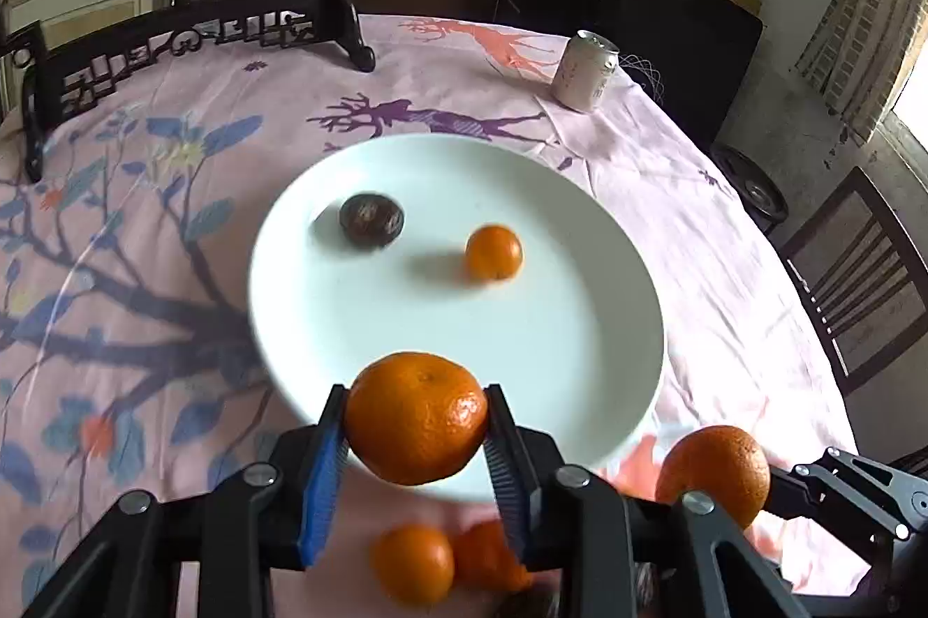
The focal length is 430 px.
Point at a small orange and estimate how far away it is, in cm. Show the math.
Location: (493, 254)
Edge pixels: (465, 252), (522, 252)
Apparent size = 522 − 465 = 57 px
Real size ≈ 3.5 cm
Depth = focal length × real size ÷ apparent size = 430 × 3.5 ÷ 57 = 26.4 cm
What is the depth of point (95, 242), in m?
0.251
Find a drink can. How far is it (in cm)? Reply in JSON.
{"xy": [590, 58], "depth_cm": 39.8}
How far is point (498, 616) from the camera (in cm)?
14.9
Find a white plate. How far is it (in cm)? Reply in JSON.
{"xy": [571, 338], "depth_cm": 25.8}
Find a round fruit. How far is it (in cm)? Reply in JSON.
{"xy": [415, 411], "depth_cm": 9.8}
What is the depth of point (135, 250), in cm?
25.2
